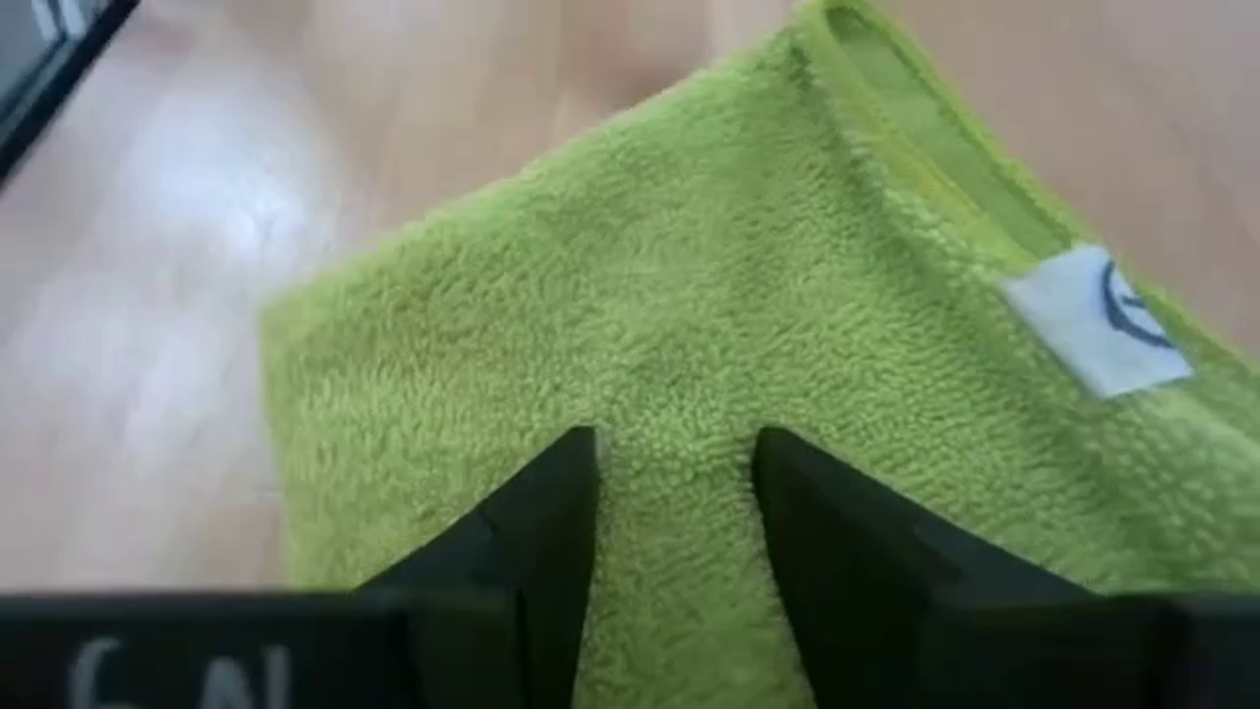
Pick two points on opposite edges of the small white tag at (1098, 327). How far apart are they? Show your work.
True size ≈ 1.6 cm
Opposite edges: (1060, 356), (1138, 299)
Size in the image = √((1138 - 1060)² + (356 - 299)²) = 97 px
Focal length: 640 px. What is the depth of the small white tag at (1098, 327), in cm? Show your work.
Distance = focal length × true size / size in the image = 640 × 1.6 / 97 = 10.6 cm
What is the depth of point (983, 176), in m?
0.129
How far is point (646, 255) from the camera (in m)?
0.129
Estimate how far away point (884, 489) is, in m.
0.084
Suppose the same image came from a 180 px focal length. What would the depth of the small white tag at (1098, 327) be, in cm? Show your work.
Distance = focal length × true size / size in the image = 180 × 1.6 / 97 = 3.0 cm
